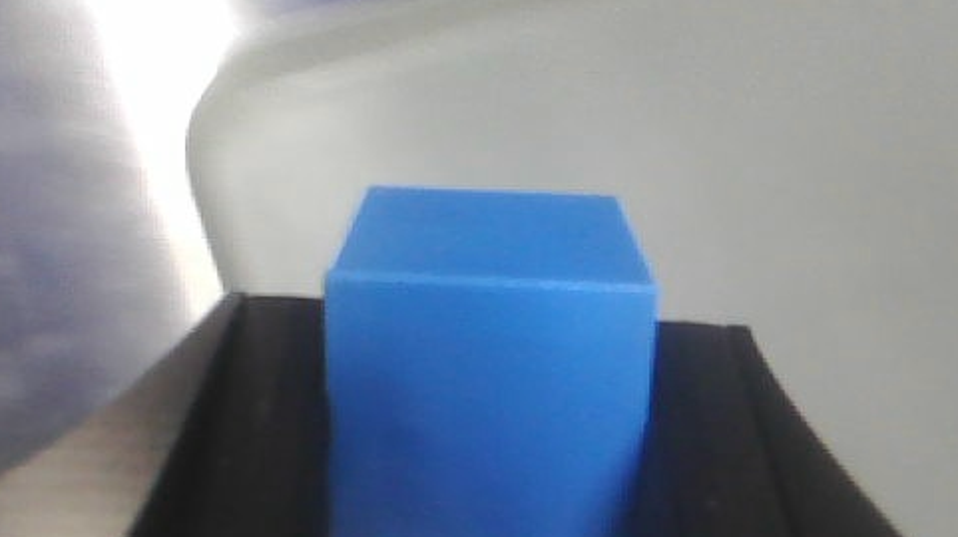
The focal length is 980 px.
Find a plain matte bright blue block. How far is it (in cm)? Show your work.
Position in the image: (490, 315)
Edges: (329, 373), (648, 385)
Apparent size = √((648 - 329)² + (385 - 373)²) = 319 px
Real size ≈ 3.2 cm
Depth = focal length × real size / apparent size = 980 × 3.2 / 319 = 9.8 cm
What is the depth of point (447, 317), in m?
0.096
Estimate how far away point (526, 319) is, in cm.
9.6
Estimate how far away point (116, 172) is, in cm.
26.4
